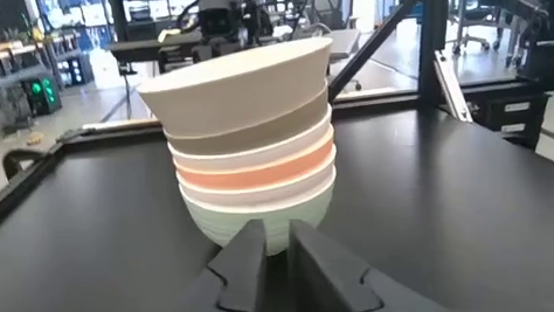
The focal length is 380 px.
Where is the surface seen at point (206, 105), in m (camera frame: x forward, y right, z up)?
(0.259, -0.049, 0.034)

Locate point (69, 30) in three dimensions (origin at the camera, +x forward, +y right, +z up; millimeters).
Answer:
(4231, -2405, 1453)

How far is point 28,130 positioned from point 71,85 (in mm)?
1452

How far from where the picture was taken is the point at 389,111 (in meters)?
0.759

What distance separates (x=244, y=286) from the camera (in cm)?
6.6

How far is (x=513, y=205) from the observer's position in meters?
0.420

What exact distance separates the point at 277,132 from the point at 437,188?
0.274 meters

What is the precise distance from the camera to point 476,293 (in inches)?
12.09

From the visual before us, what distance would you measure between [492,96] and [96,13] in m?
4.659

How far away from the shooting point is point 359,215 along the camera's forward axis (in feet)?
1.390

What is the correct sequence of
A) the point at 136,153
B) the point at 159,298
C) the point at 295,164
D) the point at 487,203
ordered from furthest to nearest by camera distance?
the point at 136,153
the point at 487,203
the point at 159,298
the point at 295,164

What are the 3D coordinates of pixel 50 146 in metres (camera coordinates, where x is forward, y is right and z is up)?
(0.675, -0.425, 0.018)

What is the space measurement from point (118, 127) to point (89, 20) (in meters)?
4.330

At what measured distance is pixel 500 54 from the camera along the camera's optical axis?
391.4 cm

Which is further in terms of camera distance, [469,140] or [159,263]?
[469,140]

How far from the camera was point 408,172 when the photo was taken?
51.1 cm

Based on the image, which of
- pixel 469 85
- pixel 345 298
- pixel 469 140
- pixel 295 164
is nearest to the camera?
pixel 345 298

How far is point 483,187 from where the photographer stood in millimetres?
460

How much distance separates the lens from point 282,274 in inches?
13.51

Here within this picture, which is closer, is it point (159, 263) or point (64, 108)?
point (159, 263)

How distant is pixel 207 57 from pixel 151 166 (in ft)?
0.654

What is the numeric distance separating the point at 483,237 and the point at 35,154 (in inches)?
26.23

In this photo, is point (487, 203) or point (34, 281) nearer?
point (34, 281)
